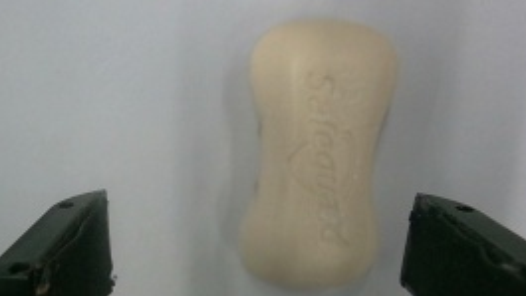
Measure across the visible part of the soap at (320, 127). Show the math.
Actual span ≈ 9.1 cm
Opposite edges: (311, 286), (327, 18)
Span in the image = √((327 - 311)² + (286 - 18)²) = 268 px
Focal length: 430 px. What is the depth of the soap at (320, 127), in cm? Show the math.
Distance from the camera = focal length × actual span / span in the image = 430 × 9.1 / 268 = 14.6 cm
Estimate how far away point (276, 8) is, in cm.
15.9
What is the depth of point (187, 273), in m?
0.178
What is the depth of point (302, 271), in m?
0.149
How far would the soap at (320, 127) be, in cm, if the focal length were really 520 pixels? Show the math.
Distance from the camera = focal length × actual span / span in the image = 520 × 9.1 / 268 = 17.7 cm
